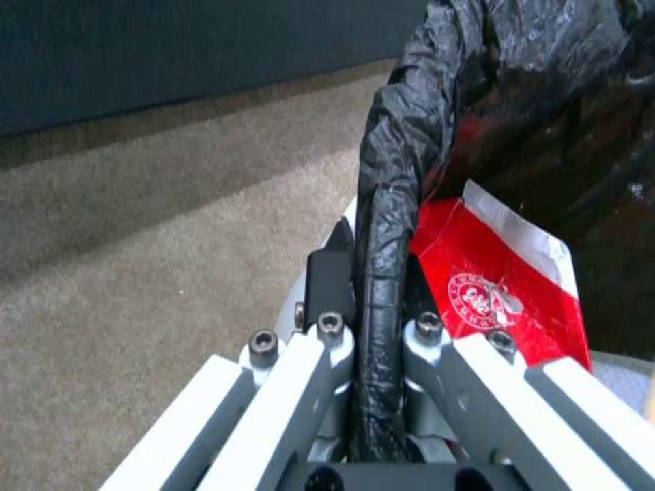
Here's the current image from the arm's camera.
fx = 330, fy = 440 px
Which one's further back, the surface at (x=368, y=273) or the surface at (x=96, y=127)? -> The surface at (x=96, y=127)
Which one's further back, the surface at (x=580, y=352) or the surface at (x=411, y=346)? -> The surface at (x=580, y=352)
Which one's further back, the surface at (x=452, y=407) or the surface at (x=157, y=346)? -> The surface at (x=157, y=346)
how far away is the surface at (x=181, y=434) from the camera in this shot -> 6.7 centimetres
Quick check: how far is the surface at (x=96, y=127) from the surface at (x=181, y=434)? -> 57.3 centimetres
